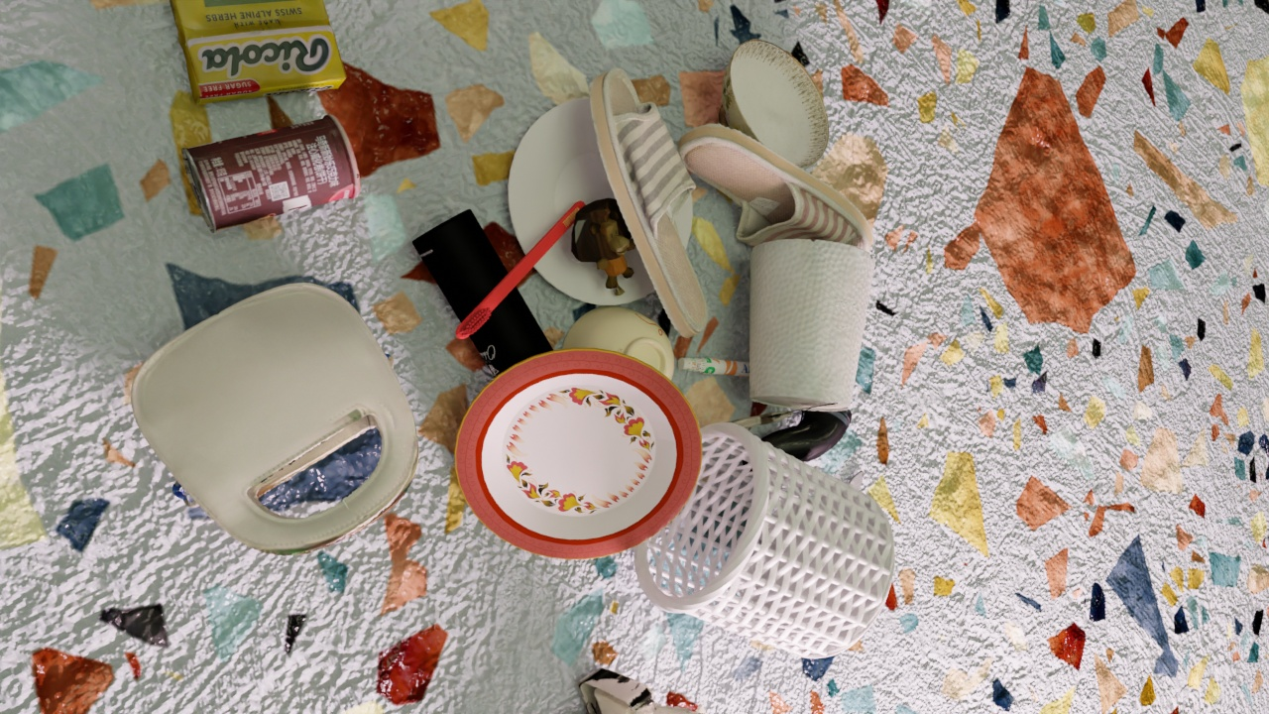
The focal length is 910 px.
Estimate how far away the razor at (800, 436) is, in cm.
102.4
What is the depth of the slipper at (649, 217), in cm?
89.4
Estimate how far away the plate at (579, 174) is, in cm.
92.4
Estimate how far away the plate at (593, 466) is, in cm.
85.3
